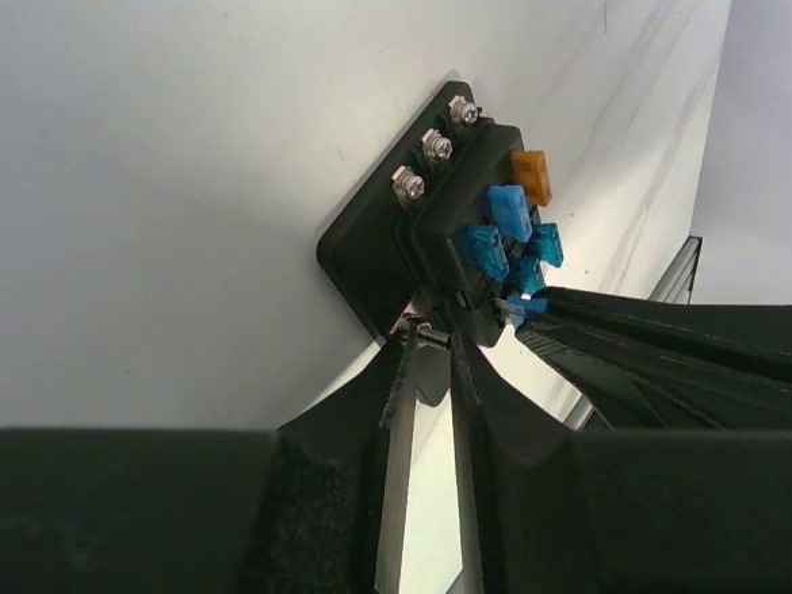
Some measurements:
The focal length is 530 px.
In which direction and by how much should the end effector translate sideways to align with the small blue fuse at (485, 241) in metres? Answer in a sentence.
It's 0.02 m to the right.
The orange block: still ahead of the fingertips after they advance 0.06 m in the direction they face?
no
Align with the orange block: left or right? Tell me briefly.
right
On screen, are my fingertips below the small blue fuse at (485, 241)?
Yes.
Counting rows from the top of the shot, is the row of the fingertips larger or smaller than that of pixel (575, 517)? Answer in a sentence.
The row number is smaller for the fingertips.
